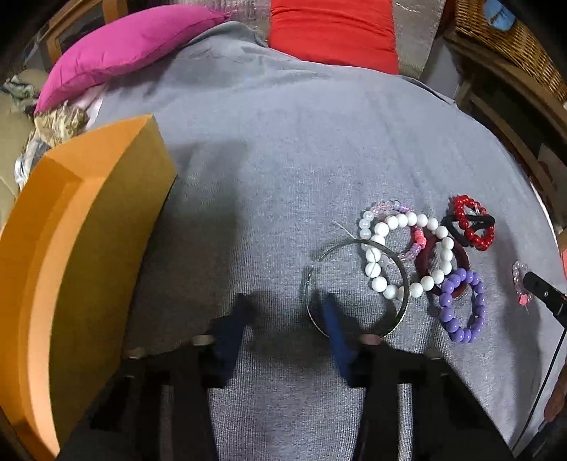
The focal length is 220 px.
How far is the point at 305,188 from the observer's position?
0.518ft

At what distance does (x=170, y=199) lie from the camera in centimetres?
15.5

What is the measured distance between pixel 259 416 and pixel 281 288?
0.08 meters

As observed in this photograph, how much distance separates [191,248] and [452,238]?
0.19m

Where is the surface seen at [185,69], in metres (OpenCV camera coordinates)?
(-0.174, -0.311, 0.267)

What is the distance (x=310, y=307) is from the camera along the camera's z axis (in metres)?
0.12

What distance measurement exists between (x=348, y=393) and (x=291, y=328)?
5.1 centimetres

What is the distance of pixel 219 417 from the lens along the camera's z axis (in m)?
0.09

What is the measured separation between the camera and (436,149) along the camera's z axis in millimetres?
202

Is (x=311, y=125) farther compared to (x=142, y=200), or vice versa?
(x=311, y=125)

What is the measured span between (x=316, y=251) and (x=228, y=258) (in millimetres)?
56

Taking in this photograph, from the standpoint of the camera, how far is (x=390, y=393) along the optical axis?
48mm

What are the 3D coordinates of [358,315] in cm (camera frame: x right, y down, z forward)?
(4.4, 4.1, 11.7)

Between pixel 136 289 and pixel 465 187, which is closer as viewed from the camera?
pixel 136 289

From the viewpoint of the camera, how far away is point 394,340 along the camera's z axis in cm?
10.8

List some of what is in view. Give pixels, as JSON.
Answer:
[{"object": "pink cushion", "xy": [130, 46]}, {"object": "purple bead bracelet", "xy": [460, 306]}, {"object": "red bead bracelet", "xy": [473, 221]}, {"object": "open orange box", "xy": [71, 248]}, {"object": "wicker basket", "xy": [510, 38]}, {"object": "silver bangle", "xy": [356, 289]}]

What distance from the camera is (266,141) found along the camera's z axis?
0.609ft

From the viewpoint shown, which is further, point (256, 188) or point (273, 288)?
point (256, 188)
